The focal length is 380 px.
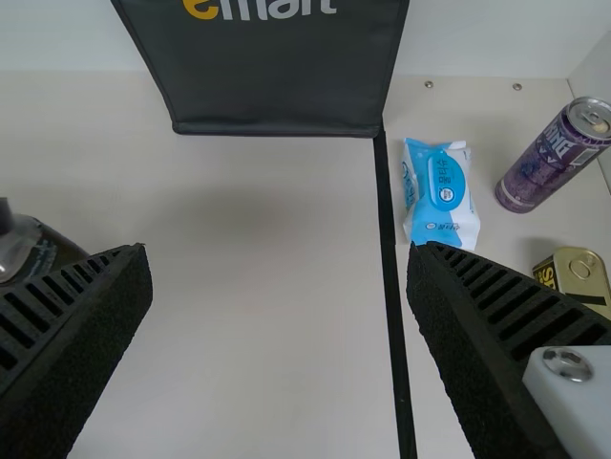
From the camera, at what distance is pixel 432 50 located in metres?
0.566

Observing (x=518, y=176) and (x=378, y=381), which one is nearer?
(x=378, y=381)

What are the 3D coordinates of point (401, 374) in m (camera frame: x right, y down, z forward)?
(0.104, 0.158, 0.408)

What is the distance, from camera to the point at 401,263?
463mm

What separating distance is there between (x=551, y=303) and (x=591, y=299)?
41.5cm

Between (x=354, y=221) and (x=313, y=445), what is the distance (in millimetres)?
259

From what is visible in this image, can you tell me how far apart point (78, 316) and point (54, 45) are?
25.29 inches

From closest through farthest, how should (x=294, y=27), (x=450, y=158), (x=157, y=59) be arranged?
(x=294, y=27), (x=157, y=59), (x=450, y=158)

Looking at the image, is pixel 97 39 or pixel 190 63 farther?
pixel 97 39

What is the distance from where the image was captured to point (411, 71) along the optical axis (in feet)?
1.964

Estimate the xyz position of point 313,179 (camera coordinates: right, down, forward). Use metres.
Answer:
(0.010, -0.068, 0.510)

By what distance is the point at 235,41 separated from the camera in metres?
0.401

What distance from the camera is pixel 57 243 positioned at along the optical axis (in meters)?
0.326

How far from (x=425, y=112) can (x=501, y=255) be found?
241 mm

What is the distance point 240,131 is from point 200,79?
9.6 cm

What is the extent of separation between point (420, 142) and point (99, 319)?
47.5 cm

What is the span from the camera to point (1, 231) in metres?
0.281

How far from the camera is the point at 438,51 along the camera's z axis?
566mm

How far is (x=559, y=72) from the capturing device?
0.598 metres

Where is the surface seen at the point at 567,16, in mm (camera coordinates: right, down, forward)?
(365, -297, 519)

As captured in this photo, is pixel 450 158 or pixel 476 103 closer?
pixel 450 158

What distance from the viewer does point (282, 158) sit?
0.524 metres

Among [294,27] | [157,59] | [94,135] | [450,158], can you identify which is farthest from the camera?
[94,135]
